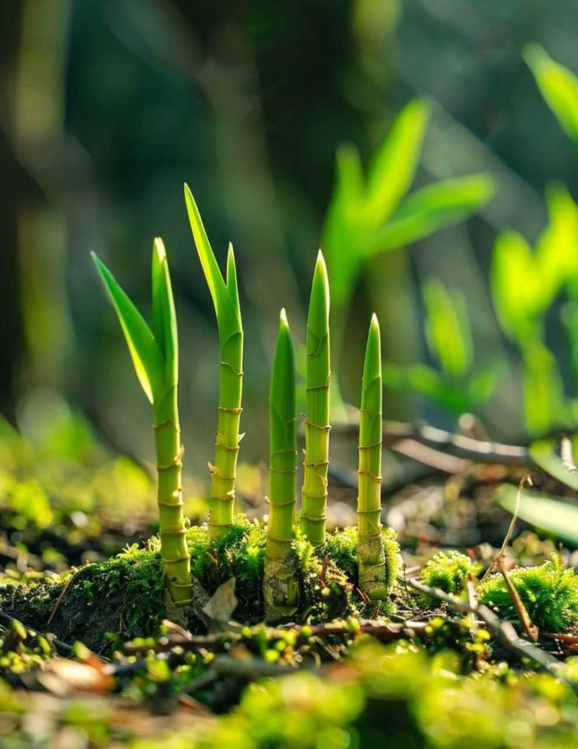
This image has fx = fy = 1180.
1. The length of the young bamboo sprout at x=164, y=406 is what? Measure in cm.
14.7
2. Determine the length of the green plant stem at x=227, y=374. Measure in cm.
15.1
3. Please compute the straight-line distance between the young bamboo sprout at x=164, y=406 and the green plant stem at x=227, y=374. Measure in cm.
4.3
